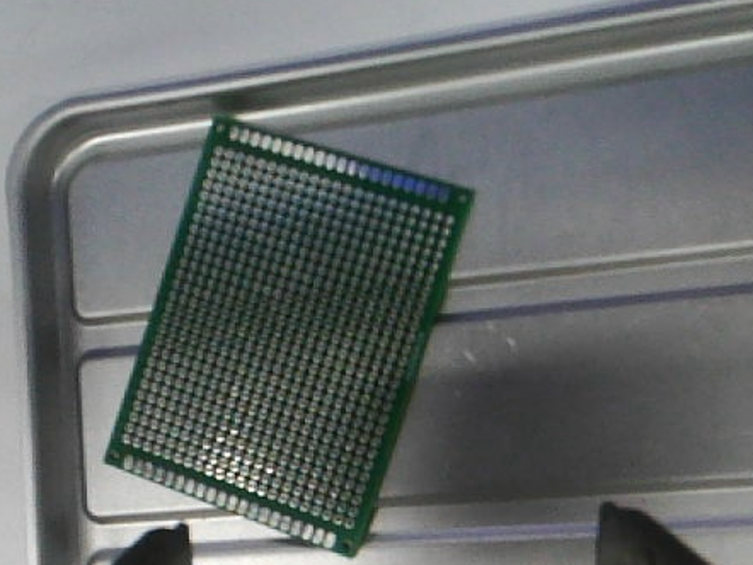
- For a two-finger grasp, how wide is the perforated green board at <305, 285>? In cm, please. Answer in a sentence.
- The true width of the perforated green board at <305, 285> is 6 cm.
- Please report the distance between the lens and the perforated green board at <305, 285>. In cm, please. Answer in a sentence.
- From the lens, the perforated green board at <305, 285> is about 17 cm away.
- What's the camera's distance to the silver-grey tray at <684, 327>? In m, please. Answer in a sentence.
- The distance between the lens and the silver-grey tray at <684, 327> is 0.16 m.
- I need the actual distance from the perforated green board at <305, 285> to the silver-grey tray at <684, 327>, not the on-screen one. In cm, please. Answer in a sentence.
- The perforated green board at <305, 285> and the silver-grey tray at <684, 327> sit about 8 cm from each other.
